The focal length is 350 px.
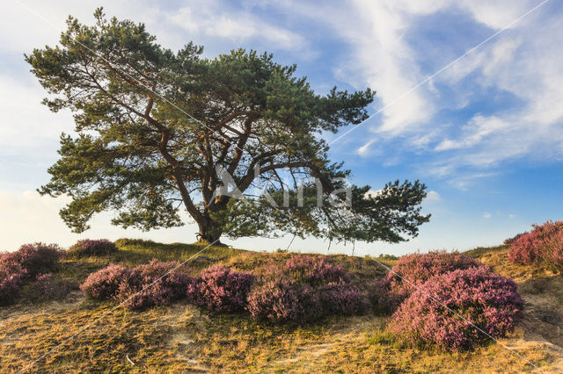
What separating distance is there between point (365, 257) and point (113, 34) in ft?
47.3

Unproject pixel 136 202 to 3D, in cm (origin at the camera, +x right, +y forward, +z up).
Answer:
(-796, 1906, -85)

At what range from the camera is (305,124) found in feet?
51.3

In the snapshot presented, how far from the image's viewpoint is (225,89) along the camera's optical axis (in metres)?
16.4

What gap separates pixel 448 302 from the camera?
6.58 m

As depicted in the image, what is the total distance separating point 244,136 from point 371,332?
14.0 m

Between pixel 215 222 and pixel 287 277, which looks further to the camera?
pixel 215 222

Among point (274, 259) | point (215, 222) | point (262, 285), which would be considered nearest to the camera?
point (262, 285)

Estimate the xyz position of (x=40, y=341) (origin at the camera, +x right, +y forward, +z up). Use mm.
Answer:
(-4821, 6922, -3100)

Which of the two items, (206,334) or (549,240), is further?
(549,240)

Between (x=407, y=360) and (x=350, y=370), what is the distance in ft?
3.32

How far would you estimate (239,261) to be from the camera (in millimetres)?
11836

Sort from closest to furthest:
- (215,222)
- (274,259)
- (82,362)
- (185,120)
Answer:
(82,362) < (274,259) < (185,120) < (215,222)

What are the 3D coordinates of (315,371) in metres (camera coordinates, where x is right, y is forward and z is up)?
(0.54, 5.55, -2.96)

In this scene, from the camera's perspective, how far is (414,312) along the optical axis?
672 cm

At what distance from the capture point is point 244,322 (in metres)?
7.67

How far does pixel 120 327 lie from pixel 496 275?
8137 millimetres

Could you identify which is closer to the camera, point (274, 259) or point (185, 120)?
point (274, 259)

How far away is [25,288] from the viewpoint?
34.1ft

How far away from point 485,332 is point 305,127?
36.9 ft

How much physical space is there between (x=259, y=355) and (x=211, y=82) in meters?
13.1

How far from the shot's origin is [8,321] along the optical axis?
8156mm

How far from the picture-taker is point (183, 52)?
1661cm
